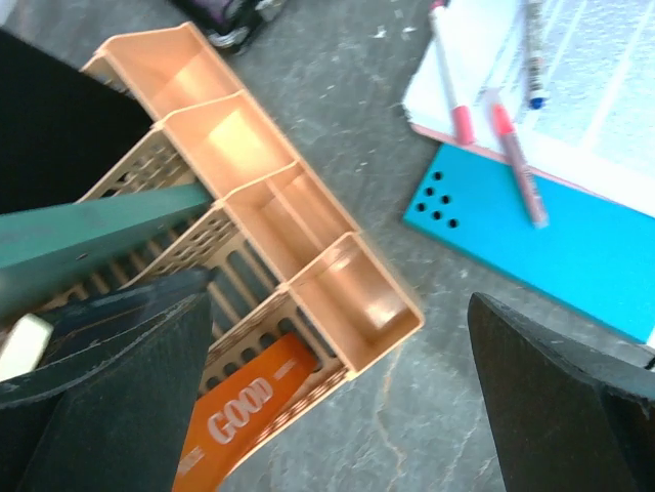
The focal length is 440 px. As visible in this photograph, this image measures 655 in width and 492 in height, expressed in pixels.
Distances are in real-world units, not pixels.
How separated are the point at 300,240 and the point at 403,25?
0.699ft

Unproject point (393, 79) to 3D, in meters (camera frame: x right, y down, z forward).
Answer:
(0.059, -0.149, 0.393)

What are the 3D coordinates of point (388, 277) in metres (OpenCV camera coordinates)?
(0.043, 0.022, 0.310)

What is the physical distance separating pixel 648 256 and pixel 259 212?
312 mm

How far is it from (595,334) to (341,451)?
246 millimetres

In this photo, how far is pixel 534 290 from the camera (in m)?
0.37

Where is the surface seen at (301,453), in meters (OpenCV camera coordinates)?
(-0.024, 0.196, 0.417)

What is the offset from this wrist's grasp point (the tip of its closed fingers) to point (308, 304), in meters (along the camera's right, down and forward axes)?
(-0.018, 0.024, 0.178)

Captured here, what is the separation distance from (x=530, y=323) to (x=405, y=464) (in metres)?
0.33

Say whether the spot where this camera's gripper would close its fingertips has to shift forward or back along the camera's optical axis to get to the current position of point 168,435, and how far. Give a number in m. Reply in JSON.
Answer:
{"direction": "back", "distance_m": 0.036}

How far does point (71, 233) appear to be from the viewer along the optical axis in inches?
8.14

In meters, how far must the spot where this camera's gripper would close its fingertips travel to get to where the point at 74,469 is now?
0.09

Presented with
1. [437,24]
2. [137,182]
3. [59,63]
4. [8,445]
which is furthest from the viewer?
[137,182]

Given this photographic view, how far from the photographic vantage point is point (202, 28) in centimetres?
39.5

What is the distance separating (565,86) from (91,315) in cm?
38.1

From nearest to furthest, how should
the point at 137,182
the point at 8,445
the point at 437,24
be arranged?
the point at 8,445, the point at 437,24, the point at 137,182

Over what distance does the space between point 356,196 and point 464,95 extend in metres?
0.12

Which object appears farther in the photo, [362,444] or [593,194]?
[362,444]

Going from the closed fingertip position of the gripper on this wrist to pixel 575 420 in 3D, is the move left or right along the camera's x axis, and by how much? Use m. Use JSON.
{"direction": "right", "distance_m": 0.042}

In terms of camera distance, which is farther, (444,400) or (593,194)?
(444,400)

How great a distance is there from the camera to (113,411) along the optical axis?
8.7 cm

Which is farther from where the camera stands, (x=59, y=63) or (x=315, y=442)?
(x=315, y=442)

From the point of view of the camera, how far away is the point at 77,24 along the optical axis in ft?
1.53

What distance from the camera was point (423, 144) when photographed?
1.273 feet

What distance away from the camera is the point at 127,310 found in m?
0.29

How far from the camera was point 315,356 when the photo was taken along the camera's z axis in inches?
15.99

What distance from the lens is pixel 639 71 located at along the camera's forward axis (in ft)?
1.11
